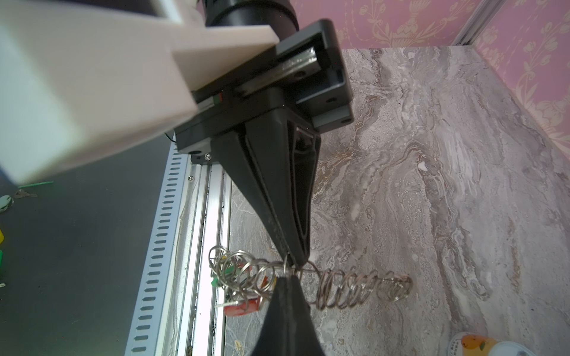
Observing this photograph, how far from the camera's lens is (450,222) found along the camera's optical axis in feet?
1.185

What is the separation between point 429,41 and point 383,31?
0.177 metres

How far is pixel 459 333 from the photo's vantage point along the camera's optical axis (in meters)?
0.288

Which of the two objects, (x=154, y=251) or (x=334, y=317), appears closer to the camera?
(x=334, y=317)

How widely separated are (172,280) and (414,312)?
370mm

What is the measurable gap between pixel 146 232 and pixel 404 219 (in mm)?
450

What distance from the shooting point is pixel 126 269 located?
31.3 cm

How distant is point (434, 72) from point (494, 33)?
9.36 inches

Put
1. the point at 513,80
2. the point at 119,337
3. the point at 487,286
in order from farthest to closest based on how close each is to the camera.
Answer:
1. the point at 513,80
2. the point at 487,286
3. the point at 119,337

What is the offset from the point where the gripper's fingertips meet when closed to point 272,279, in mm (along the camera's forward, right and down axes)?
(30, -8, 11)

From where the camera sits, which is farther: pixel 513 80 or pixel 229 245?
pixel 513 80

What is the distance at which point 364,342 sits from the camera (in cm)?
28.0

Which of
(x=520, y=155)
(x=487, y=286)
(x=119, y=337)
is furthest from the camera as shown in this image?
(x=520, y=155)

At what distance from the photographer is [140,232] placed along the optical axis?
0.339 m

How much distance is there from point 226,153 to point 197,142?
0.020 metres

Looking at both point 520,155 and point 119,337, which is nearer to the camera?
point 119,337

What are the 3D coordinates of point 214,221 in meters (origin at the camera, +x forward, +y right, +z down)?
(0.353, -0.127, 0.080)

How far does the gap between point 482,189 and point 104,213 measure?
70.6cm

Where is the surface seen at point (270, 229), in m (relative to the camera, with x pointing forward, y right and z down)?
(0.112, -0.009, 0.029)

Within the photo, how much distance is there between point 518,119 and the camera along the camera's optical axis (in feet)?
1.573

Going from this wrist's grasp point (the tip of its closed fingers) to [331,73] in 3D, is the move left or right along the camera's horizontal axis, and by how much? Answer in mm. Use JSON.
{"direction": "right", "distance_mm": 23}

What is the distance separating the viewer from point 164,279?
0.309 m

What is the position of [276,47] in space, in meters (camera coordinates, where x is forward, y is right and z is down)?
(0.091, -0.005, -0.054)

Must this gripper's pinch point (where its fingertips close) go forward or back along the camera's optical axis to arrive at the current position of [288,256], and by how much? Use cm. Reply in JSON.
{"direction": "forward", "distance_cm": 2.0}

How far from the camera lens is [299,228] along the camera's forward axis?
11.7cm

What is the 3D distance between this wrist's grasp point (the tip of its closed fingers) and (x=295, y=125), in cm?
7.3

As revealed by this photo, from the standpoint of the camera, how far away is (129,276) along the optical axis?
0.310 meters
